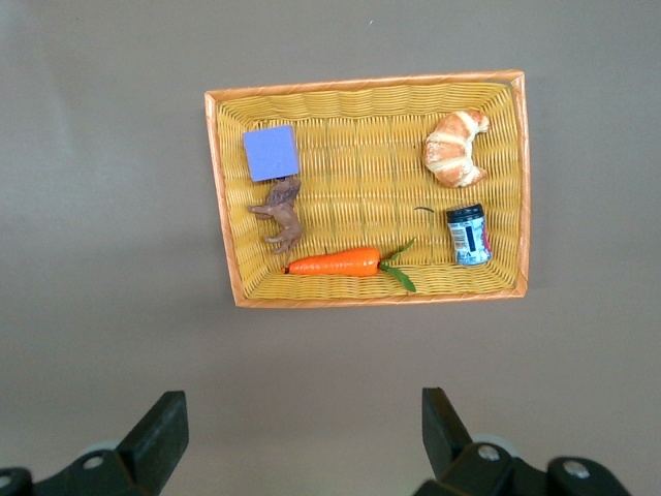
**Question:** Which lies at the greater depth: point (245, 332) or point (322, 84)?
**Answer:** Point (245, 332).

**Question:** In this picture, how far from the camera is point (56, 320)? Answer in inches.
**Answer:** 24.7 inches.

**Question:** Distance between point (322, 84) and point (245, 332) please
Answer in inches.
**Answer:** 14.7 inches.

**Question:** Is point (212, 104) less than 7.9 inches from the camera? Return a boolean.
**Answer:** False

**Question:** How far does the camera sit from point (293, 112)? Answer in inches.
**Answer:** 20.9 inches.

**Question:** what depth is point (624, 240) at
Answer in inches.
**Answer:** 22.3 inches.

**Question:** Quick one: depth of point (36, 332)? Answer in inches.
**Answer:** 24.9 inches.

